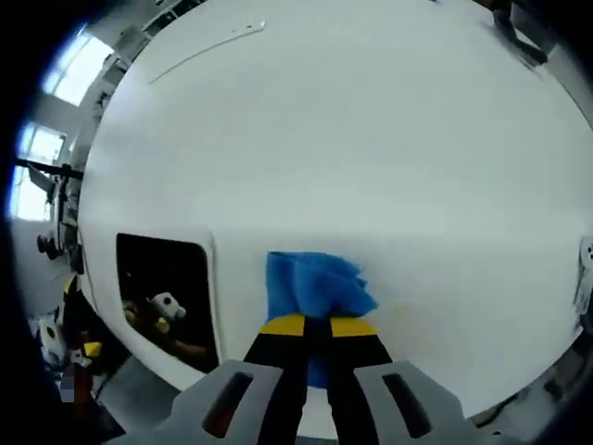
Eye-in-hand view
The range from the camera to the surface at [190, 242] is 16.9 cm.
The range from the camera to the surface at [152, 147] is 19.9 cm.
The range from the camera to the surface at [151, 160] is 19.7 cm.
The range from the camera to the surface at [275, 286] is 11.5 cm.
